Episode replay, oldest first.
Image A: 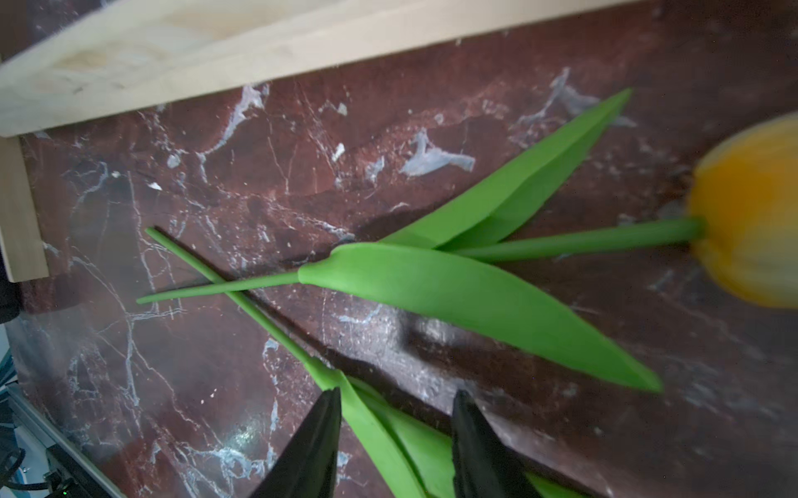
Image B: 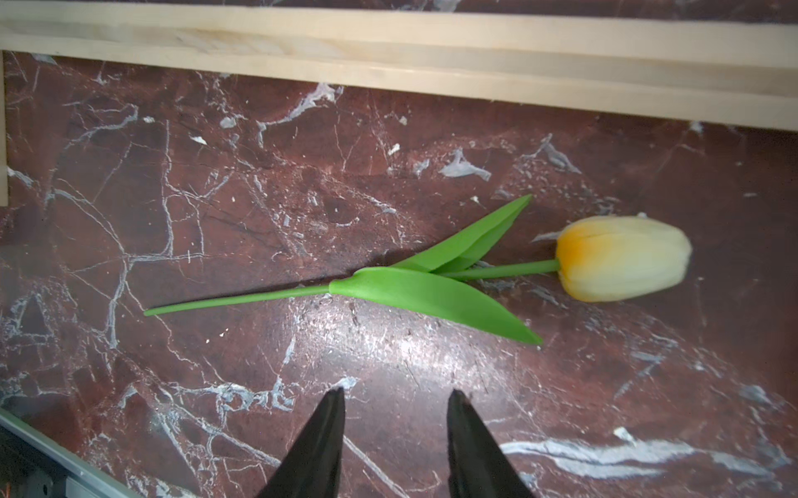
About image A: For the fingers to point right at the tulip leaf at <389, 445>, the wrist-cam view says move down.
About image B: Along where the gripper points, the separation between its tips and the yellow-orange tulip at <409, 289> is six centimetres.
